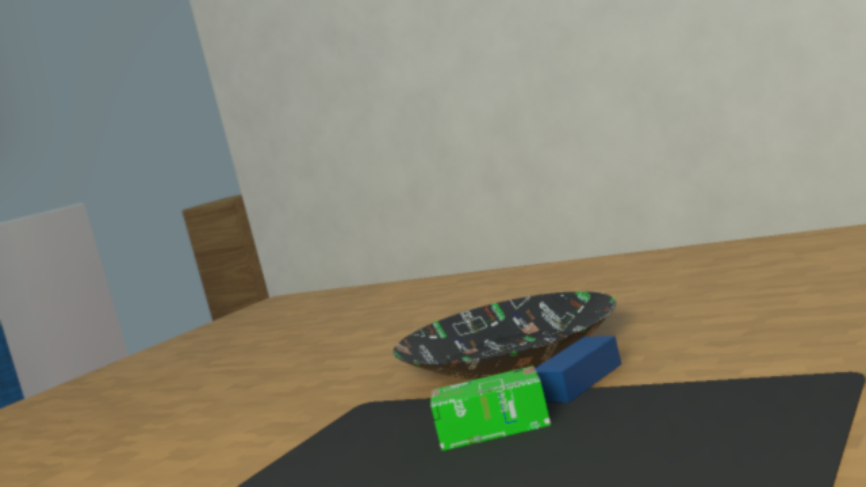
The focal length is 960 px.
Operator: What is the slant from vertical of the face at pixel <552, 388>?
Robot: 0 degrees
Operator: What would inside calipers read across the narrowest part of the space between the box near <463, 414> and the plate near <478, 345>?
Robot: 73 millimeters
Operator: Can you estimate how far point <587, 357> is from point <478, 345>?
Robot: 226 millimeters
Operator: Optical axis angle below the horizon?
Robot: 7 degrees
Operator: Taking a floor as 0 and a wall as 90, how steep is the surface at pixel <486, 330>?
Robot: 32 degrees
